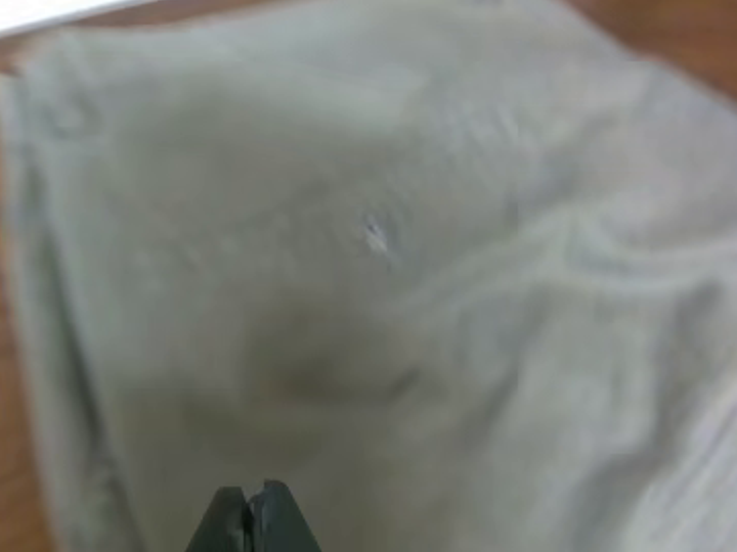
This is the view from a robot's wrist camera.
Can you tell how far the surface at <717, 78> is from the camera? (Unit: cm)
Looks like 30.5 cm.
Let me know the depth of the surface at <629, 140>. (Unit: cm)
I'd estimate 26.7 cm.
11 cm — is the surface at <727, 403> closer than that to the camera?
Nope
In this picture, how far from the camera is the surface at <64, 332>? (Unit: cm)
The depth is 18.8 cm.
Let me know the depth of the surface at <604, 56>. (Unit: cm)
29.8 cm.
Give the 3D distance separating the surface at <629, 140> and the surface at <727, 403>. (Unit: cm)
Close to 10.9 cm.
